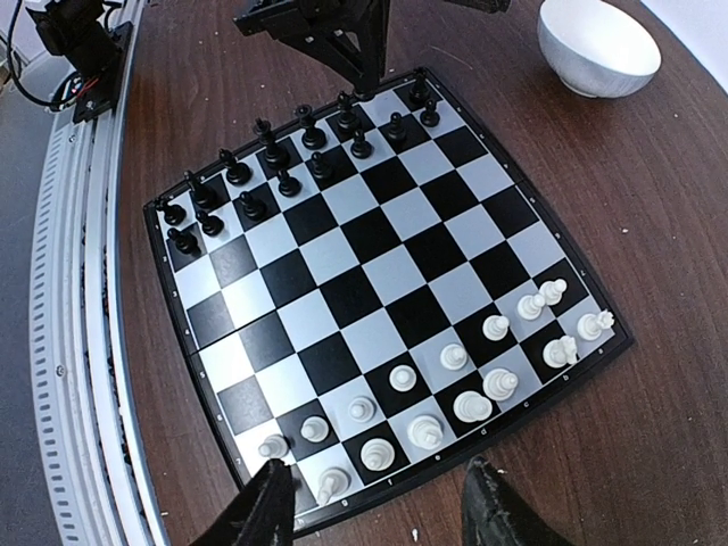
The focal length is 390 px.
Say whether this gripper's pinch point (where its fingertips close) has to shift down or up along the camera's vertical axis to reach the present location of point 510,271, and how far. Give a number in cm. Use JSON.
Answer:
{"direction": "up", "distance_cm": 5.4}

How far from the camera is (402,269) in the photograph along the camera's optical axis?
9.87 inches

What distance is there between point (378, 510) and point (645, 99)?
1.458 feet

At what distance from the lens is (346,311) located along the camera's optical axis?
0.803 ft

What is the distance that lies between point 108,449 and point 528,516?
31.8cm

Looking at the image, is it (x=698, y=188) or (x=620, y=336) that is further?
(x=698, y=188)

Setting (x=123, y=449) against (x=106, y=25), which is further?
(x=106, y=25)

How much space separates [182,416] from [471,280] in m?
0.227

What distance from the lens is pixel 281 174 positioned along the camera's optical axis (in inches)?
10.42

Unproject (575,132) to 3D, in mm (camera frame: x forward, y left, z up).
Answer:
(295, -182, 122)

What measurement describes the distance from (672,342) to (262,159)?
0.353 meters

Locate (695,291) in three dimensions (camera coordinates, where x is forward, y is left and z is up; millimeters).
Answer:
(239, -268, -18)

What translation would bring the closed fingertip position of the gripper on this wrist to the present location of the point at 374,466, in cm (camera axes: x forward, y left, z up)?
(11.6, -0.1, -6.1)

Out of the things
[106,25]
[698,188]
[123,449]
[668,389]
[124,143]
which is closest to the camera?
[668,389]

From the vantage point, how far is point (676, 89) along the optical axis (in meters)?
0.308

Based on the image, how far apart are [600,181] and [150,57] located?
525 mm

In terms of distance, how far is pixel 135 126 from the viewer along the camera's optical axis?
347 millimetres

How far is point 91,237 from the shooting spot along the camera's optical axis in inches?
12.04

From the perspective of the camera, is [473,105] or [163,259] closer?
[163,259]

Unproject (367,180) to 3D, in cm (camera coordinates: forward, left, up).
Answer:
(27.4, 0.1, 6.5)

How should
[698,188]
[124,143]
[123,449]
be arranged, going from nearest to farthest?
[123,449]
[698,188]
[124,143]

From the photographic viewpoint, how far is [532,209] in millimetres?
257

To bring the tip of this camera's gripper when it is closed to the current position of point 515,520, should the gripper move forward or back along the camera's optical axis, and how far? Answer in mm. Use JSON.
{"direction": "back", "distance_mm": 32}

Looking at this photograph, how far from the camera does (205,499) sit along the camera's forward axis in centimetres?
22.6

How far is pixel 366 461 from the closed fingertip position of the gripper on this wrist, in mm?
131

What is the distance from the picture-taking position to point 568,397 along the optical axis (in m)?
0.229
